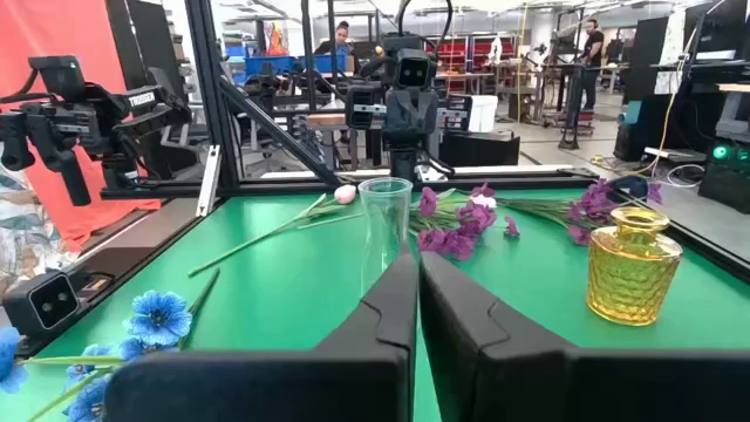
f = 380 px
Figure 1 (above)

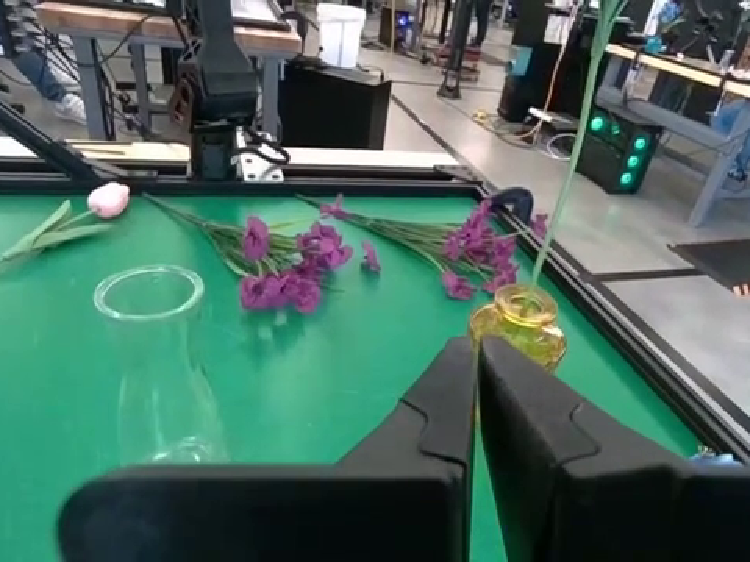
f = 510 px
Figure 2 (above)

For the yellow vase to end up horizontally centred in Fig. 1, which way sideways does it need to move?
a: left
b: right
a
